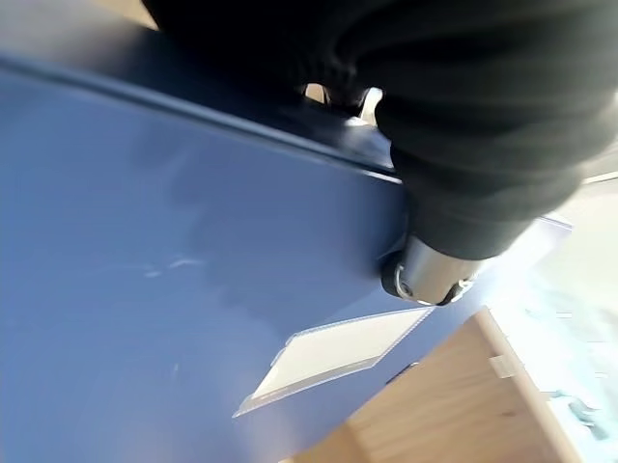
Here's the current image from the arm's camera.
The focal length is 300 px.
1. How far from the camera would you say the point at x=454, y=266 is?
Around 3.5 inches.
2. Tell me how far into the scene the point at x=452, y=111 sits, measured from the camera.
Around 2.4 inches.
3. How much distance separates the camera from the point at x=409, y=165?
Around 3.0 inches.
